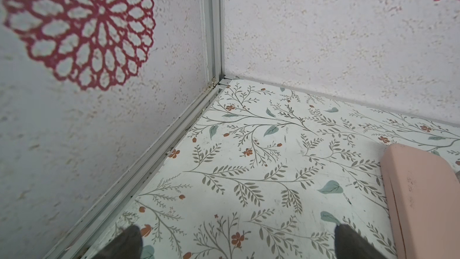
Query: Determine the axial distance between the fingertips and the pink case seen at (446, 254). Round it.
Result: About 4 cm.
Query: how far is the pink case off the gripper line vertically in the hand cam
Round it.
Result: About 8 cm down.
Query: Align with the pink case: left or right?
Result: right
